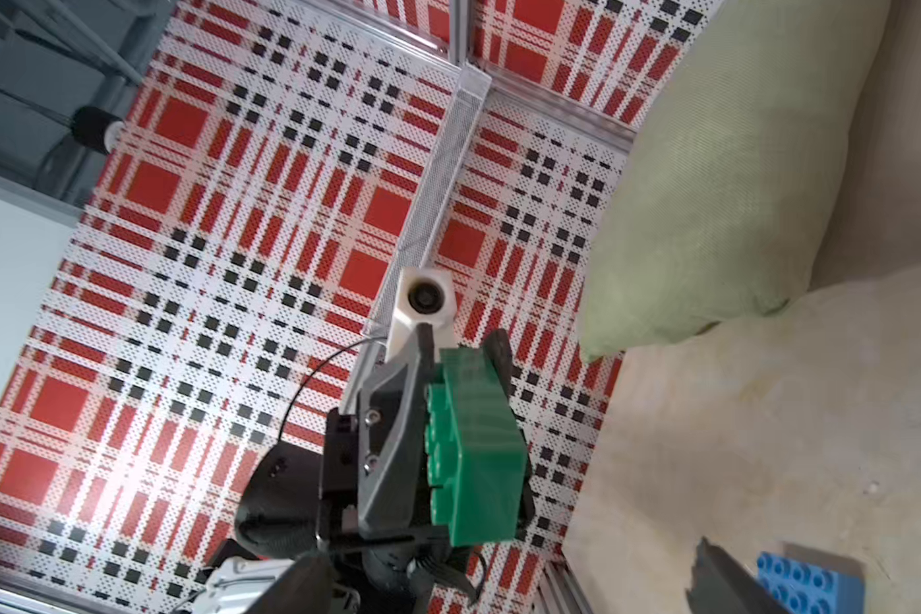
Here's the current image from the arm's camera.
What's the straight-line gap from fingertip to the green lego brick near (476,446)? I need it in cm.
About 4.5 centimeters
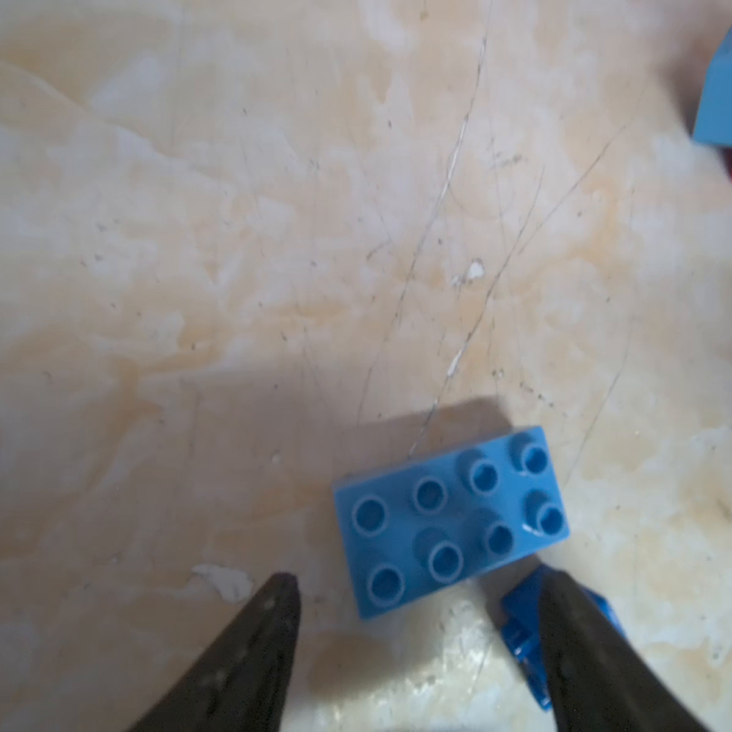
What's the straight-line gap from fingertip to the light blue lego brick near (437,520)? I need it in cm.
About 2.0 centimeters
